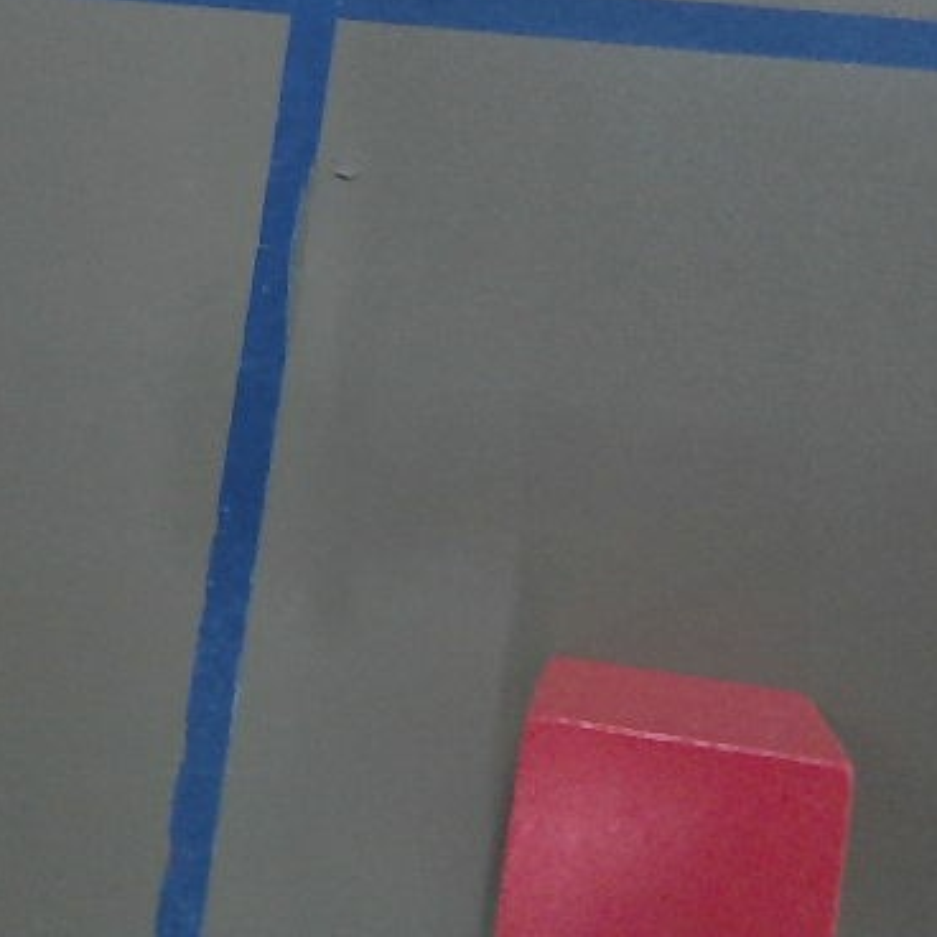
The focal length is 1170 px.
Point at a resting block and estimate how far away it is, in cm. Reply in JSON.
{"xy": [681, 803], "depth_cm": 18.4}
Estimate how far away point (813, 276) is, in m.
0.233
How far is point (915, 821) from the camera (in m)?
0.224
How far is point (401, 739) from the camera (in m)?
0.236
